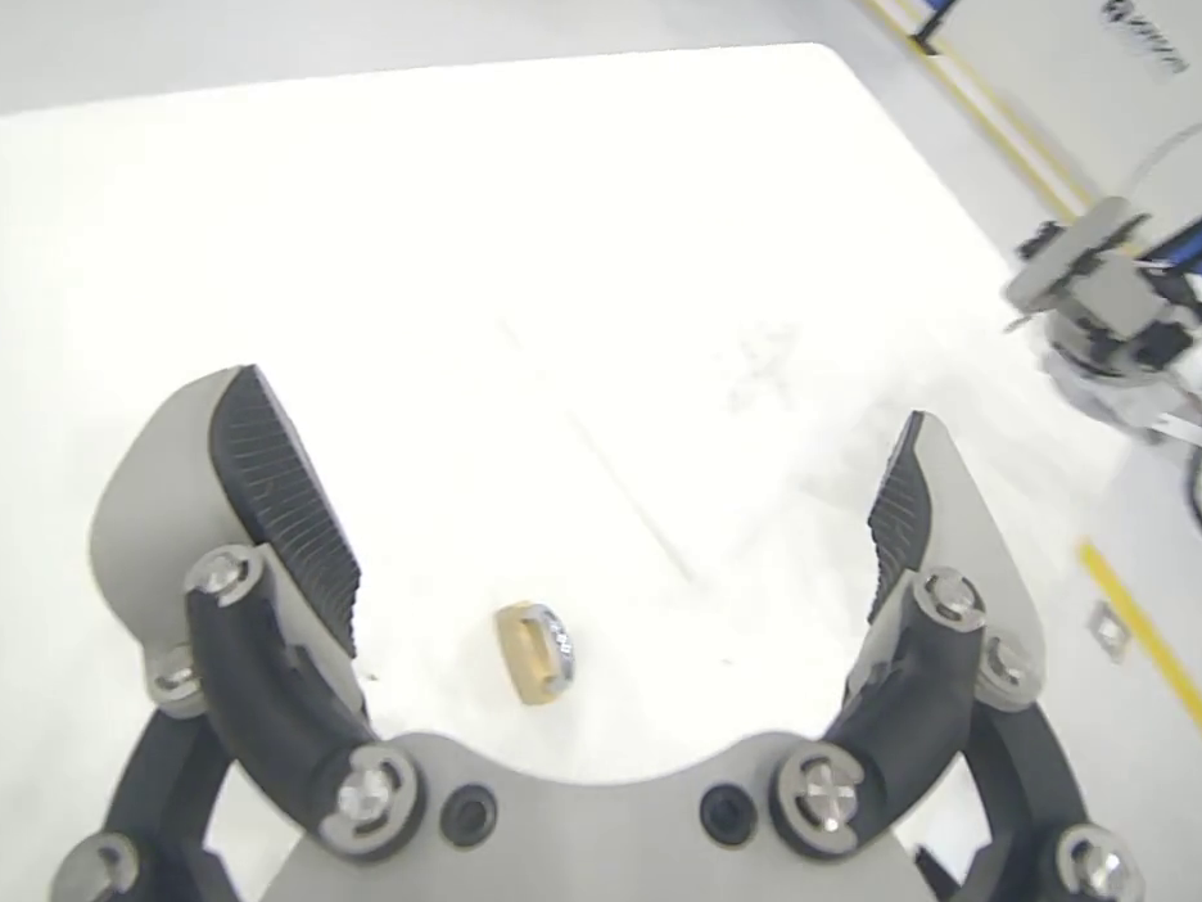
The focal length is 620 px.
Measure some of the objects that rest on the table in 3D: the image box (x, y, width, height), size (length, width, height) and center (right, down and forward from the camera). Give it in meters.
1. small yellow block: [496, 603, 78, 102], [0.043, 0.013, 0.064], [-0.031, 0.090, 0.282] m

